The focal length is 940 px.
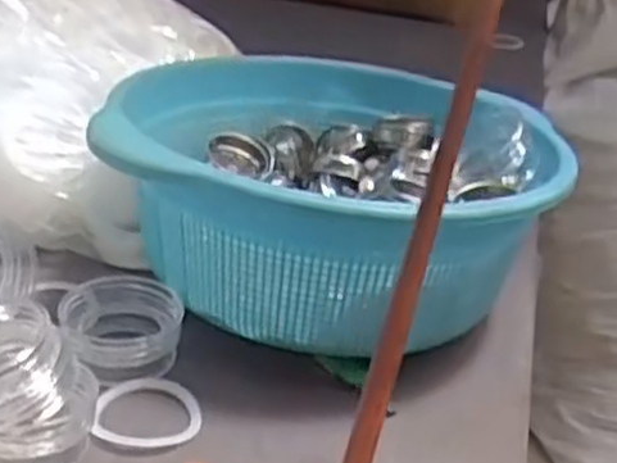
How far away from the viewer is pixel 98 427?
1.592 feet

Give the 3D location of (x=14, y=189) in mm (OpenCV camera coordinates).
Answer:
(-192, -28, 616)

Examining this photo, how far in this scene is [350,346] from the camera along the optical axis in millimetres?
527

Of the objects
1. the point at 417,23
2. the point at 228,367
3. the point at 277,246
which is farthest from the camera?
the point at 417,23

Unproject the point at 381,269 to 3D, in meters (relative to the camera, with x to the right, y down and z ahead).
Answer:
(0.039, 0.020, 0.495)

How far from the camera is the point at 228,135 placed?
2.255 feet

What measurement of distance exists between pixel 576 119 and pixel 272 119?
2.539 ft

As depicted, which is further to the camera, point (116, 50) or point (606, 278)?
point (606, 278)

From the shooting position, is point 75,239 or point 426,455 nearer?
point 426,455

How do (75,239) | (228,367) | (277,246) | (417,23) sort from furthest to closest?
(417,23), (75,239), (228,367), (277,246)

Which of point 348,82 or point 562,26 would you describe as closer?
point 348,82

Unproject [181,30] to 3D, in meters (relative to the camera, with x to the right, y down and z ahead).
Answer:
(-0.102, -0.161, 0.752)

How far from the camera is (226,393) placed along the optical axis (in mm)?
531

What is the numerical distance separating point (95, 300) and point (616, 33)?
3.439 feet

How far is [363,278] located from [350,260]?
0.045 ft

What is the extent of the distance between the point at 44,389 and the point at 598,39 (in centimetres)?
112.1

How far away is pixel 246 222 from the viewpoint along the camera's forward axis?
0.489m

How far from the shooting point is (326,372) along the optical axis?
0.551 metres

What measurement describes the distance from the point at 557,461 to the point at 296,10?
2.847ft

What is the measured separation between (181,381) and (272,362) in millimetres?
57

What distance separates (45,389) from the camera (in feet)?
1.507

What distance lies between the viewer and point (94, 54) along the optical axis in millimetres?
692

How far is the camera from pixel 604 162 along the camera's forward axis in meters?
1.374
